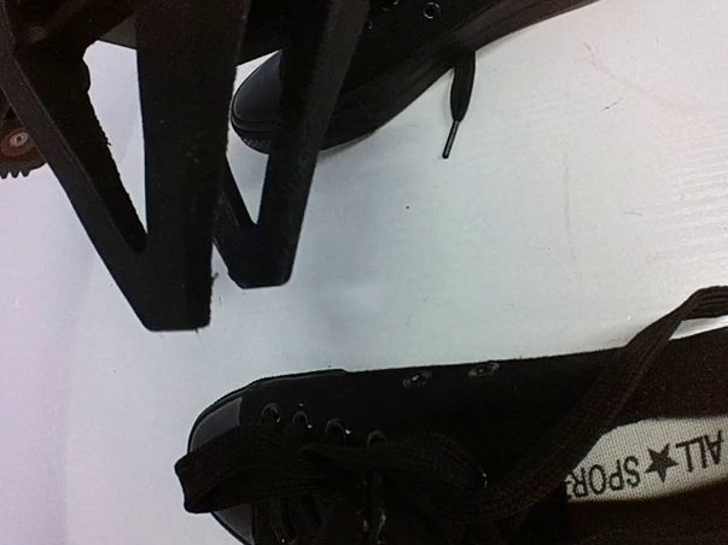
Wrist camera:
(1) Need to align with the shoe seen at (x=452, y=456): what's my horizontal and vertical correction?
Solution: right by 1.8 cm / up by 0.3 cm
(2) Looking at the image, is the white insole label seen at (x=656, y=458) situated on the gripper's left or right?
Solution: right
